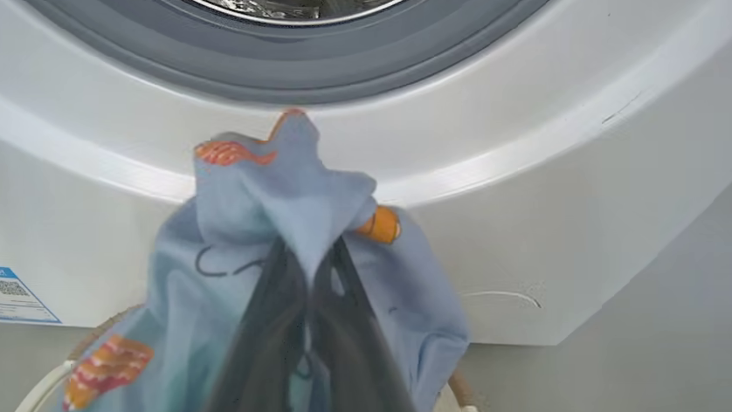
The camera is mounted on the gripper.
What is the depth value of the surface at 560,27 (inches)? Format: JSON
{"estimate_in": 8.3}
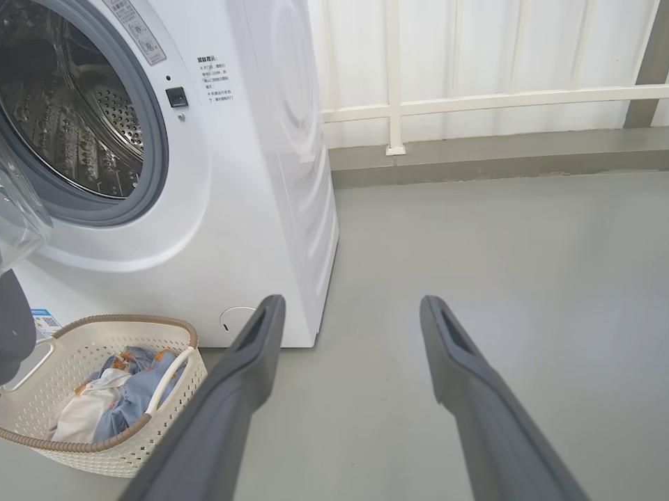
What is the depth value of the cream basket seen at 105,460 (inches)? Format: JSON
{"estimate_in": 16.3}
